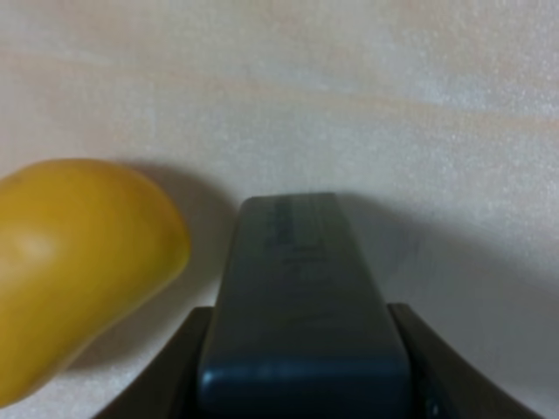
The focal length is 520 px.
In this picture, how far from the camera is the point at (432, 192) in cm?
18 centimetres.
If I'm looking through this camera, how far away is the mango located at (73, 263) in cm?
15 centimetres.
If I'm looking through this camera, how far away is the point at (208, 212) in cm?
19 centimetres.
Farther one, the point at (490, 227) or the point at (334, 219)?
The point at (490, 227).
Distance of the point at (233, 68) from the lens in cm?
18 centimetres.
Let me know the depth of the point at (526, 223). [cm]
18 centimetres.
